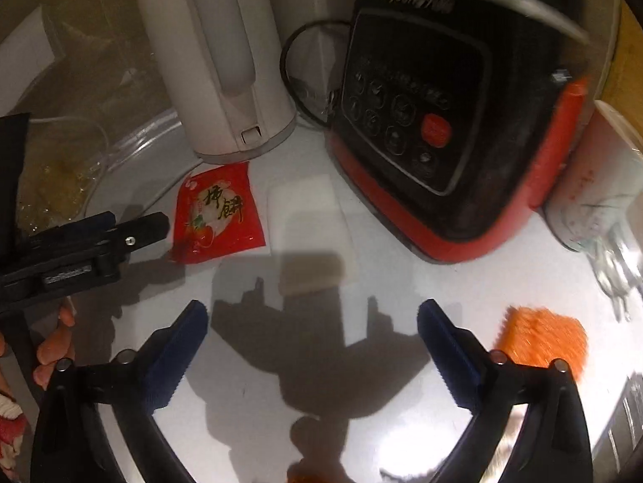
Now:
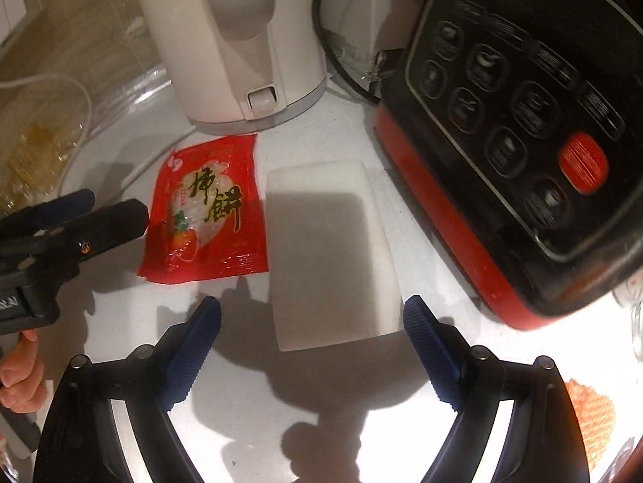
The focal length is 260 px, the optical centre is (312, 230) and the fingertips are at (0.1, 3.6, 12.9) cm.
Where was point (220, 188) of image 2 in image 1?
[227, 197]
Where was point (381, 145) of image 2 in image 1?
[336, 158]
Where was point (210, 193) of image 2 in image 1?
[220, 201]
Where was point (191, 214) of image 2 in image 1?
[207, 216]
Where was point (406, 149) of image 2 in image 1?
[348, 156]
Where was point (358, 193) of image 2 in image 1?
[325, 193]
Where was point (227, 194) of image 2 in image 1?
[232, 201]
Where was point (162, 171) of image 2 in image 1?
[181, 190]
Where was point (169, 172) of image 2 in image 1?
[187, 191]
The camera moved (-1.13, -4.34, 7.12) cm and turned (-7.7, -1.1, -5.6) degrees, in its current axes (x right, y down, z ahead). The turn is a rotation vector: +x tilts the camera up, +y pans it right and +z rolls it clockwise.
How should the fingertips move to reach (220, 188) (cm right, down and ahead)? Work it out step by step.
Same point in image 1: (227, 197)
Lens distortion: small
Without the rotation = (227, 197) rotated by (7.7, 1.1, 5.6) degrees = (236, 153)
Shift in y = 153 − 188 = -35 px
Pixels from centre = 153 − 230 = -77 px
Depth = (focal length × move down − pixels from centre × move ahead) ÷ shift = (260 × (-4.34) − (-77) × 7.12) ÷ (-35) = (-1128.4 − (-548.24)) ÷ (-35) = -580.16 ÷ (-35) = 16.6 cm
Right of the camera ≈ -6.2 cm
Down from the camera ≈ -2.9 cm
From the fingertips = (right, down, depth) − fingertips = (-6.2, -2.9, 16.6) − (0.1, 3.6, 12.9) = (-6.3, -6.5, 3.7) cm
Between the fingers? no
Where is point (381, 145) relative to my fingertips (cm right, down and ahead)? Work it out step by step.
Same point in image 1: (336, 158)
Lens distortion: too large to triangulate
Estimated depth ≈ 18.3 cm
Right of the camera ≈ 5.2 cm
Down from the camera ≈ -6.4 cm
From the fingertips = (right, down, depth) − fingertips = (5.2, -6.4, 18.3) − (0.1, 3.6, 12.9) = (5.1, -10.0, 5.4) cm
Between the fingers? no
